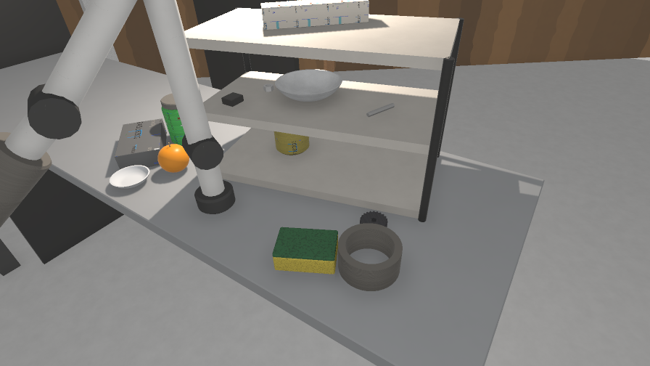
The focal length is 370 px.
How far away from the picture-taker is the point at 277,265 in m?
0.59

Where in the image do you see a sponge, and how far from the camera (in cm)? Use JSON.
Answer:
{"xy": [306, 250], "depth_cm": 58.2}

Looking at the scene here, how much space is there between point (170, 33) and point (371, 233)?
1.401 feet

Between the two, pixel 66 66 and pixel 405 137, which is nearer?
pixel 66 66

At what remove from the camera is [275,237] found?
2.167 ft

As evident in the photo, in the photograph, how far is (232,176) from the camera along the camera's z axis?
79.4cm

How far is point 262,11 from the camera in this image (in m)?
0.64

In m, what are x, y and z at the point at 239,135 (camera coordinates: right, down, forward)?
(-0.223, -0.123, 0.964)

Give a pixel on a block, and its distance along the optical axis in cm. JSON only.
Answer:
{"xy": [232, 99], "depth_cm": 72.7}

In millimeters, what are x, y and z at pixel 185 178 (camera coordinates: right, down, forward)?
(-307, -10, 816)

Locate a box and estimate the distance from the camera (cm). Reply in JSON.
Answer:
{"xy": [141, 144], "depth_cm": 85.8}

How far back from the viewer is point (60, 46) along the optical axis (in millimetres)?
1591

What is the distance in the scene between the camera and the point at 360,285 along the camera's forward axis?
55.9cm

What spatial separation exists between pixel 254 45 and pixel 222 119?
17.2 centimetres

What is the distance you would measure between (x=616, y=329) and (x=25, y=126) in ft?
6.31

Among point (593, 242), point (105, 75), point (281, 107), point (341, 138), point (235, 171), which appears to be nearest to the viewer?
point (341, 138)

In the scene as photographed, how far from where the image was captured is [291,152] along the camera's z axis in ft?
2.73

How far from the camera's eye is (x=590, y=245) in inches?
71.20

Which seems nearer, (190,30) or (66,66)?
(66,66)

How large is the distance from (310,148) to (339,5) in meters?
0.32
